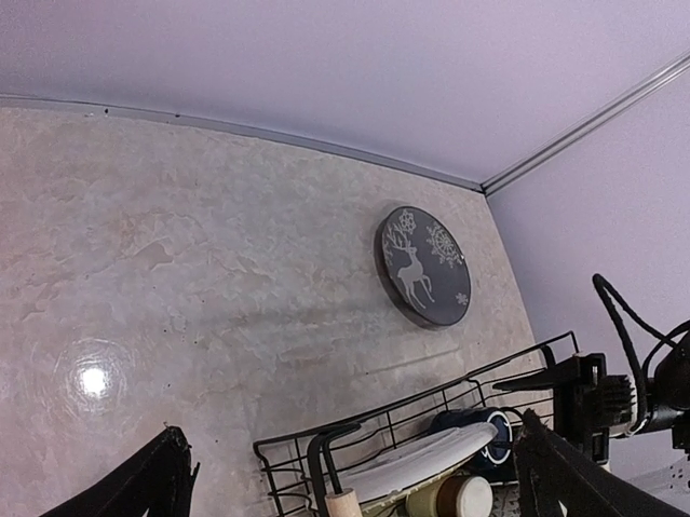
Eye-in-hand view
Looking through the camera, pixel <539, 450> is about 0.078 meters away.
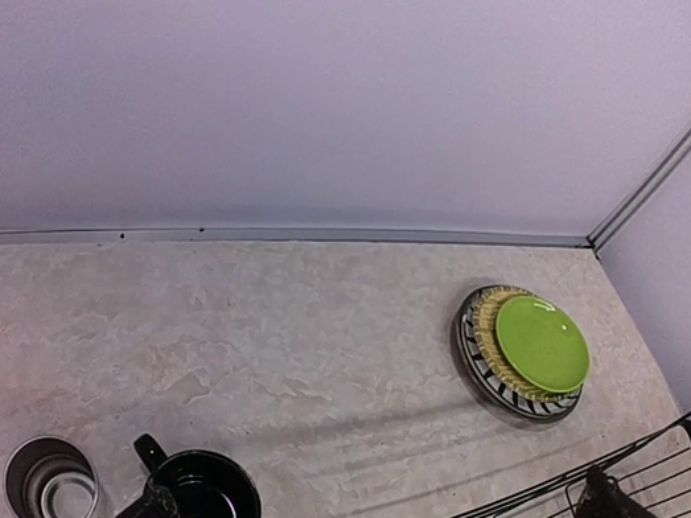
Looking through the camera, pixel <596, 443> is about 0.548 meters away.
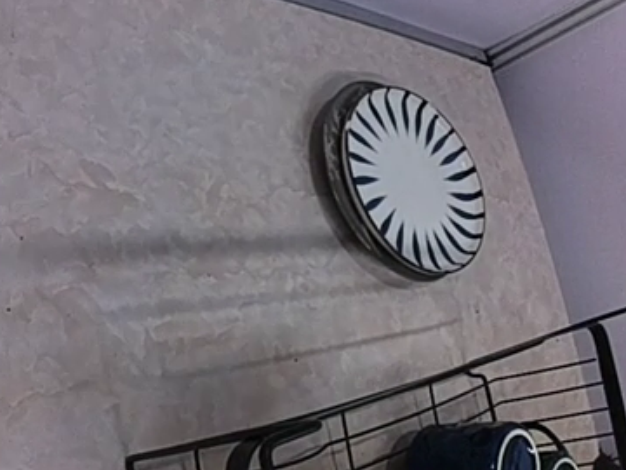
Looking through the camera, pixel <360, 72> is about 0.656 meters away.
